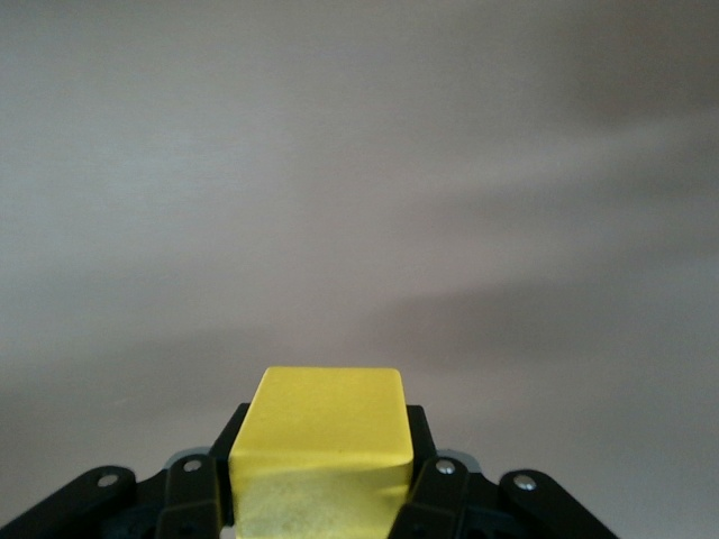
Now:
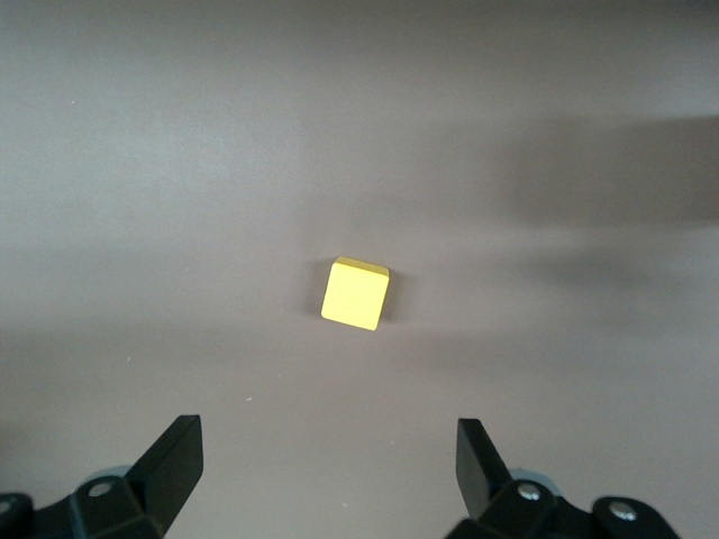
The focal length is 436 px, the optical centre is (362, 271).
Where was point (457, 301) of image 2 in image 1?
[523, 247]
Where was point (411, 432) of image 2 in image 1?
[489, 424]
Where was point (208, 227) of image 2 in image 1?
[179, 213]
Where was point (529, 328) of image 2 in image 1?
[622, 265]
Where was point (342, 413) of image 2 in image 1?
hidden
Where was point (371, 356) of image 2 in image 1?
[422, 339]
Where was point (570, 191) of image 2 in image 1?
[655, 68]
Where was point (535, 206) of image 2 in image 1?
[609, 98]
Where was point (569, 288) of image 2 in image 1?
[669, 202]
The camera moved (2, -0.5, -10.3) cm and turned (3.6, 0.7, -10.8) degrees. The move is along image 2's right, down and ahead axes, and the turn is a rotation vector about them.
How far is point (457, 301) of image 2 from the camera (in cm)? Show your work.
In image 1: (523, 247)
Lens distortion: small
With the camera's turn undone = (523, 247) rotated by (-3.6, -0.7, 10.8) degrees = (516, 304)
Shift in x = 516 - 457 = 59 px
Pixels from centre = 516 - 362 = 154 px
Depth = (focal length * move right - pixels from centre * move ahead) / shift = (436 * 2 - 154 * (-10.3)) / 59 = (872 - (-1586.2)) / 59 = 2458.2 / 59 = 41.7 cm
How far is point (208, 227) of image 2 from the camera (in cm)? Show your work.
In image 1: (179, 213)
Lens distortion: small
With the camera's turn undone = (179, 213) rotated by (-3.6, -0.7, 10.8) degrees = (186, 207)
Shift in x = 186 - 208 = -22 px
Pixels from centre = 186 - 362 = -176 px
Depth = (focal length * move right - pixels from centre * move ahead) / shift = (436 * 2 - (-176) * (-10.3)) / (-22) = (872 - 1812.8) / (-22) = -940.8 / (-22) = 42.8 cm
